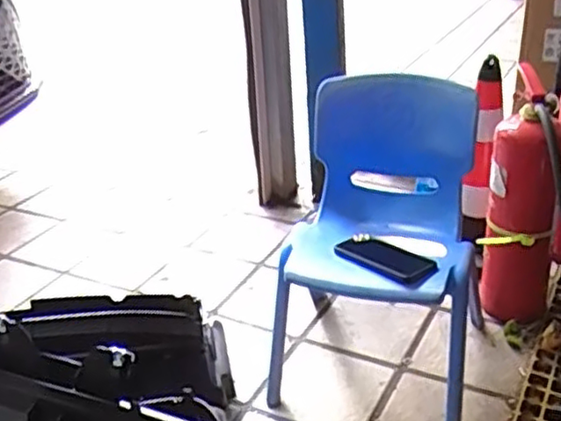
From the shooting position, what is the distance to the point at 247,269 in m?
1.710

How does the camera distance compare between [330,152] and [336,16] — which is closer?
[330,152]

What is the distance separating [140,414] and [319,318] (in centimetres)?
59.0

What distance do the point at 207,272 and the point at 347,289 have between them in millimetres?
670

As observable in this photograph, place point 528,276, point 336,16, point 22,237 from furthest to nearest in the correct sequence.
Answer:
point 22,237 → point 336,16 → point 528,276

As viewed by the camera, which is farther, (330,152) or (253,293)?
(253,293)

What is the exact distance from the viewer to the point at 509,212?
4.413 feet

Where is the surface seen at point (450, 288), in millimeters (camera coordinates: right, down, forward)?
(271, 125, 1109)

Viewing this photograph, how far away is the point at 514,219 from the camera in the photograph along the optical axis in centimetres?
135.2

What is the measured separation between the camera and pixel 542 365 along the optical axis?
1297 mm

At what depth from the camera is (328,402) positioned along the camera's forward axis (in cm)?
125.1

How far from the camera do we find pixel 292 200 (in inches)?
79.54

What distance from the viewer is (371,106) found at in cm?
121.8

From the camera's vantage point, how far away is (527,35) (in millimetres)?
2188

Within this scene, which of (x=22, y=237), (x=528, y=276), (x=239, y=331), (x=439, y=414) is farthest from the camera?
(x=22, y=237)

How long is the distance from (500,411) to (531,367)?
13.9 centimetres

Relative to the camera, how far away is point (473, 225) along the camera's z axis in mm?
1414

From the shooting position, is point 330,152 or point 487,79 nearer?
point 330,152

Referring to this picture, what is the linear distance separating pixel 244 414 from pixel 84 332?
1.039 feet

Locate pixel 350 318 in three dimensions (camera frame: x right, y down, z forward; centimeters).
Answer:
(14.8, 22.9, 147.4)

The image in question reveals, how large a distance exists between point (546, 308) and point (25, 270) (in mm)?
1228

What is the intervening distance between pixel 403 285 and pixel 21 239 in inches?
50.59

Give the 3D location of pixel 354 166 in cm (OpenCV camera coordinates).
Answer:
(13.6, -8.1, 127.2)
